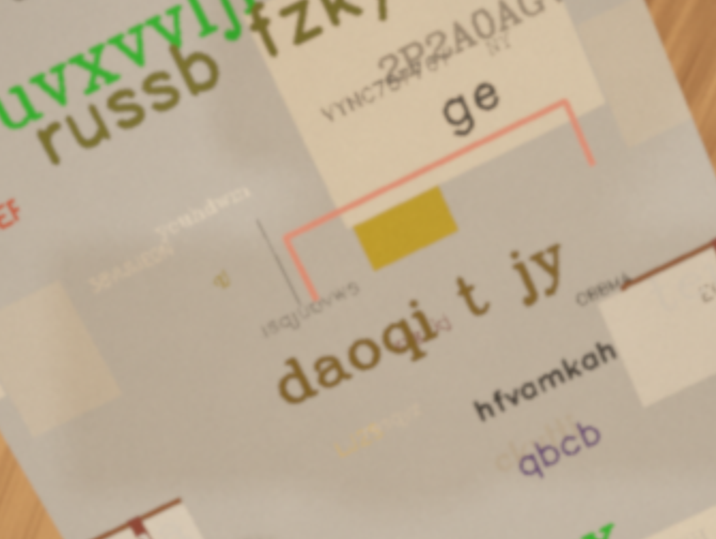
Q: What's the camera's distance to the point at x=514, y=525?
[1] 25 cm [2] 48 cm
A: [1] 25 cm
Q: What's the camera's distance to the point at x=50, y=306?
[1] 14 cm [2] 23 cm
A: [2] 23 cm
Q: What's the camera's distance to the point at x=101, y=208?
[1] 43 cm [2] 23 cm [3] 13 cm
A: [2] 23 cm
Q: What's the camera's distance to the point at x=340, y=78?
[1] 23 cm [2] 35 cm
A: [1] 23 cm
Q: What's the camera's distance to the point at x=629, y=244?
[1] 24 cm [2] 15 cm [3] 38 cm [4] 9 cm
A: [1] 24 cm
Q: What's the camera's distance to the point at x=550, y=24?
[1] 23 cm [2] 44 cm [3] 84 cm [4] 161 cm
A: [1] 23 cm
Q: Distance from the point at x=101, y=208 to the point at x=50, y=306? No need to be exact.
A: 3 cm.
